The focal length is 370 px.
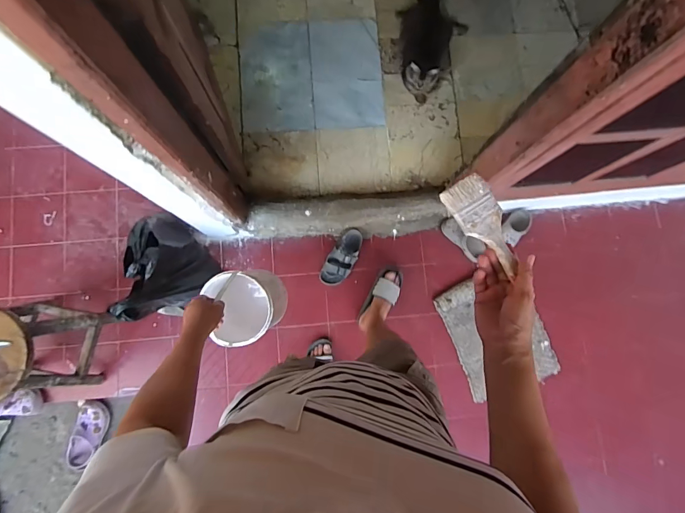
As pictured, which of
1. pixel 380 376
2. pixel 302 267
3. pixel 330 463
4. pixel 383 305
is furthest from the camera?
pixel 302 267

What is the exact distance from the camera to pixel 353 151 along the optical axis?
1568 mm

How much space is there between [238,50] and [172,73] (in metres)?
1.019

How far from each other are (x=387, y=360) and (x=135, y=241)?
34.14 inches

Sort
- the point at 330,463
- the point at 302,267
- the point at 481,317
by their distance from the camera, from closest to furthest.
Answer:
the point at 330,463 < the point at 481,317 < the point at 302,267

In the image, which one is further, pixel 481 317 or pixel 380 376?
pixel 481 317

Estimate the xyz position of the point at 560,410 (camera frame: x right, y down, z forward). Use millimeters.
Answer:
(1014, 719, 1737)

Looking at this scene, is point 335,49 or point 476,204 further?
point 335,49

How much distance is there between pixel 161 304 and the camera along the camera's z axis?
55.48 inches

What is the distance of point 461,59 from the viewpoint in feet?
5.362

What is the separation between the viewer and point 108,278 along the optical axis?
5.027 ft

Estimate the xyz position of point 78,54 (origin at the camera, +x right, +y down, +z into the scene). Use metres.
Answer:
(-0.322, -0.247, 0.454)

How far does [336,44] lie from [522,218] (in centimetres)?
108.4

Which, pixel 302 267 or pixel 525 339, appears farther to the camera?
pixel 302 267

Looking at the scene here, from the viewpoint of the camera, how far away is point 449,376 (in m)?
1.436

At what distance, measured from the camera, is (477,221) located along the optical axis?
53.1 cm

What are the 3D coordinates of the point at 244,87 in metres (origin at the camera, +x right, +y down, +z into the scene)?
(-0.415, -0.716, 1.579)

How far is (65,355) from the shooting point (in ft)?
4.958

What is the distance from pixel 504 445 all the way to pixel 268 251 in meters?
1.194

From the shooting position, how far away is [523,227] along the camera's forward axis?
4.837 feet

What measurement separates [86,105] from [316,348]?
1.121 m

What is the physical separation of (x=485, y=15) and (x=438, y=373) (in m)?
1.560

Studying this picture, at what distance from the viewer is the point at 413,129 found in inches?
62.05
